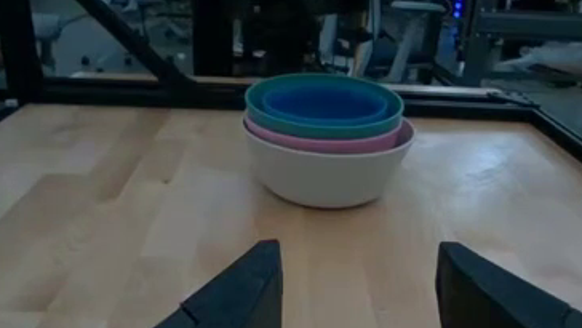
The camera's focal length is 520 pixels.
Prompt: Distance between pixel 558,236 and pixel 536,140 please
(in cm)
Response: 26.5

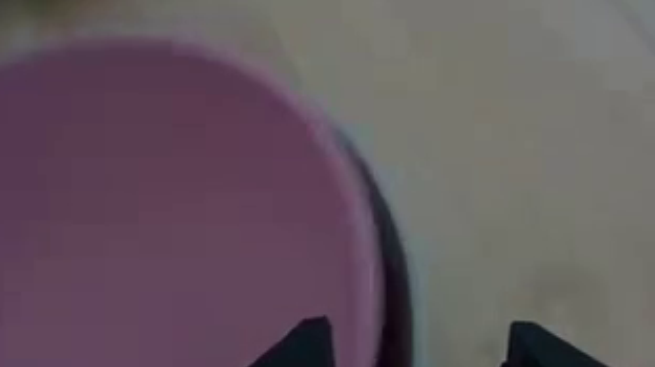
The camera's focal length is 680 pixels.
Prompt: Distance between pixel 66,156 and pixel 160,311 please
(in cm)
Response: 5.4

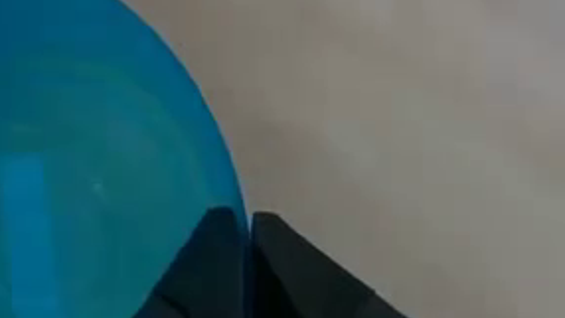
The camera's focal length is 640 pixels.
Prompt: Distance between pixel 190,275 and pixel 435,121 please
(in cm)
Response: 18.4

